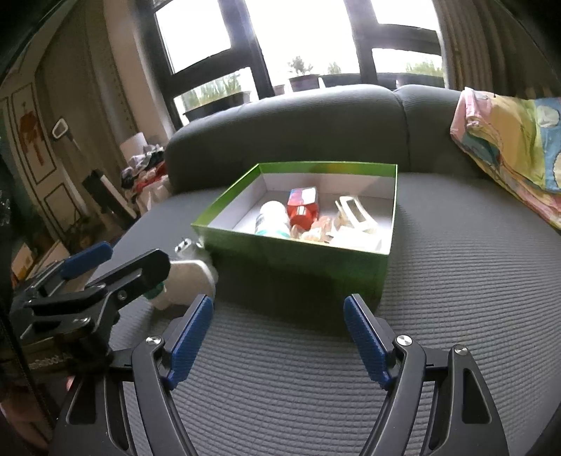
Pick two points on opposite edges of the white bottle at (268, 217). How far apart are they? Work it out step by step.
Actual size ≈ 4.5 cm
Edge pixels: (257, 216), (289, 221)
Apparent size = √((289 - 257)² + (221 - 216)²) = 32 px
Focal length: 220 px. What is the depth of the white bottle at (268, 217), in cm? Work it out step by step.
Depth = focal length × actual size / apparent size = 220 × 4.5 / 32 = 30.9 cm
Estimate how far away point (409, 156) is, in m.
0.437
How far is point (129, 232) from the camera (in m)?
0.519
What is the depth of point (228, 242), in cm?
29.0
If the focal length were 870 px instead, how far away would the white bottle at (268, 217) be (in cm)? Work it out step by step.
Depth = focal length × actual size / apparent size = 870 × 4.5 / 32 = 122.3 cm
